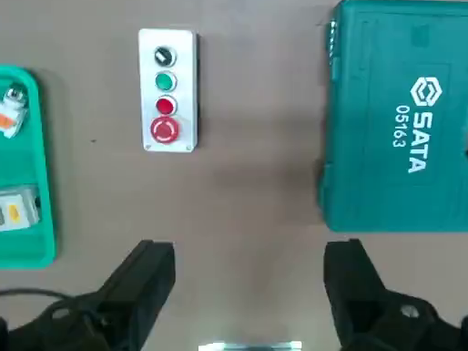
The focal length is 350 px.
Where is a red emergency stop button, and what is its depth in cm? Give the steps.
Location: (165, 127)
Edge pixels: (150, 129), (178, 129)
Size in the image = 178 - 150 = 28 px
Actual size: about 3.7 cm
Distance from the camera = focal length * actual size / size in the image = 350 * 3.7 / 28 = 46.2 cm
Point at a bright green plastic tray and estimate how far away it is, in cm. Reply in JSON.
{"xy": [19, 163], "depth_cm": 56.6}
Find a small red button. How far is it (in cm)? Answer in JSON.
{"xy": [165, 105], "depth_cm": 47.9}
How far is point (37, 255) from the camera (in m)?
0.60
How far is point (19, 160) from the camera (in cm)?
56.4
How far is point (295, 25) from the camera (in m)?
0.54
